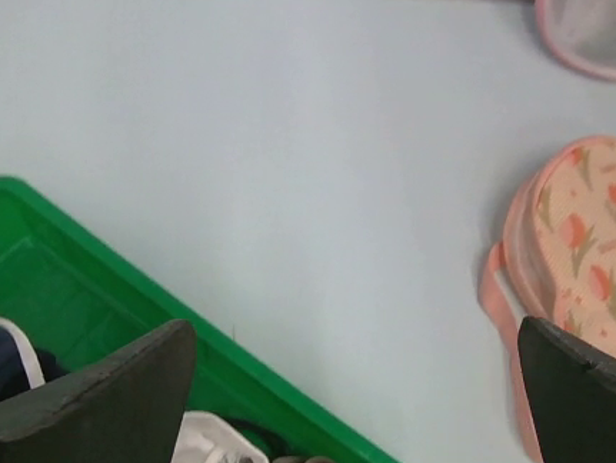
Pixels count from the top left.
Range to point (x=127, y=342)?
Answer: 40.0 cm
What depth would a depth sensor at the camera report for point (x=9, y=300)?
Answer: 40.8 cm
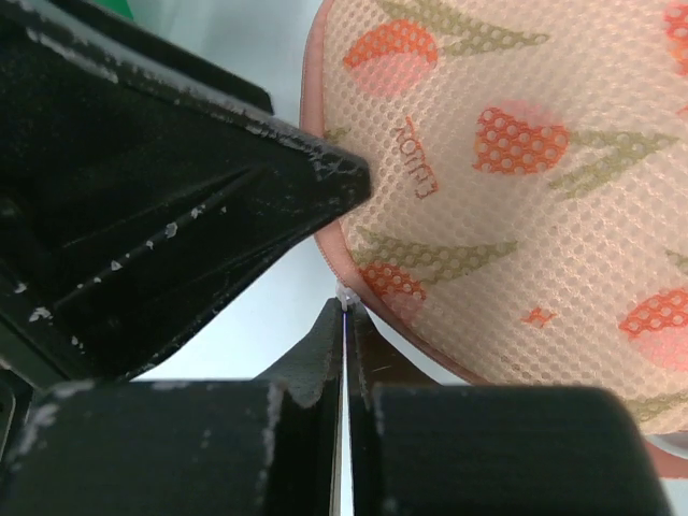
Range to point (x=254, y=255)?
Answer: 11.2 cm
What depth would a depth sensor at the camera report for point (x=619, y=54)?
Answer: 10.6 cm
